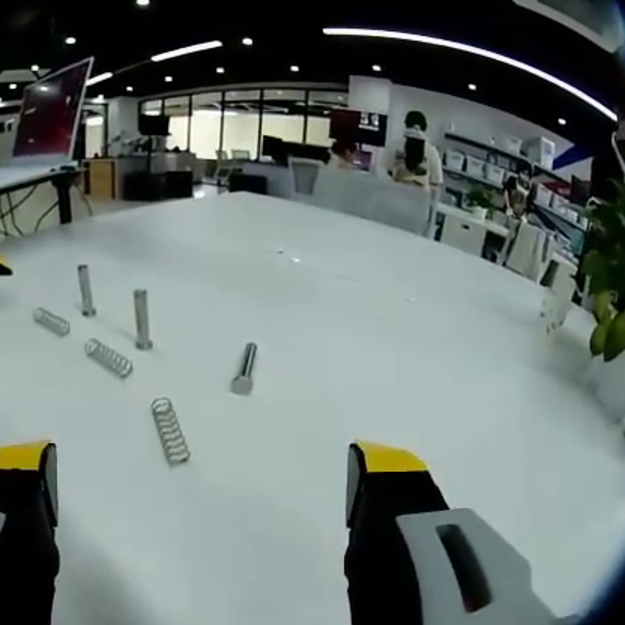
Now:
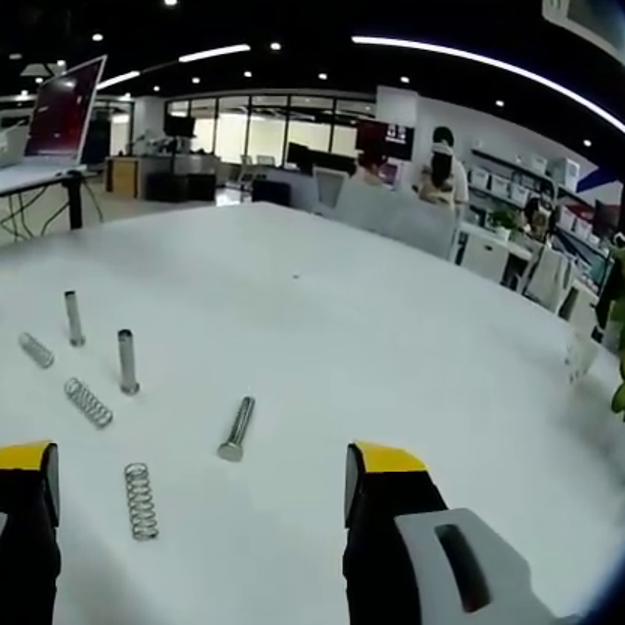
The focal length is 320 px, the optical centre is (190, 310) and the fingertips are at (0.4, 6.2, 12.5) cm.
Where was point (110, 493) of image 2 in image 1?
[137, 432]
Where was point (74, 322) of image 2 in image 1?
[86, 295]
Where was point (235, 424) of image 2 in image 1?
[244, 362]
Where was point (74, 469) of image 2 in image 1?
[98, 422]
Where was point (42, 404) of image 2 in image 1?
[62, 368]
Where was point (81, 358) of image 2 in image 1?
[95, 325]
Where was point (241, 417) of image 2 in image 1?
[249, 357]
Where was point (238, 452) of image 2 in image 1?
[248, 385]
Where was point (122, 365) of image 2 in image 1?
[137, 325]
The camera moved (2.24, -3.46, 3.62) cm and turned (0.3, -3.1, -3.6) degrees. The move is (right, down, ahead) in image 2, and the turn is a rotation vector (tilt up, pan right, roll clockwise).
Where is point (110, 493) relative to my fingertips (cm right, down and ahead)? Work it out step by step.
In image 1: (137, 432)
Lens distortion: too large to triangulate
Depth ≈ 17.5 cm
Right of the camera ≈ -5.1 cm
Down from the camera ≈ 11.7 cm
From the fingertips = (right, down, depth) − fingertips = (-5.1, 11.7, 17.5) − (0.4, 6.2, 12.5) = (-5.5, 5.5, 5.0) cm
If I closed now, would that point be between the fingertips? no
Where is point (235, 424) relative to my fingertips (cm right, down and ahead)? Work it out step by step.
In image 1: (244, 362)
Lens distortion: too large to triangulate
Depth ≈ 22.7 cm
Right of the camera ≈ 3.3 cm
Down from the camera ≈ 8.6 cm
From the fingertips = (right, down, depth) − fingertips = (3.3, 8.6, 22.7) − (0.4, 6.2, 12.5) = (2.9, 2.4, 10.2) cm
If I closed now, would that point be between the fingertips? no
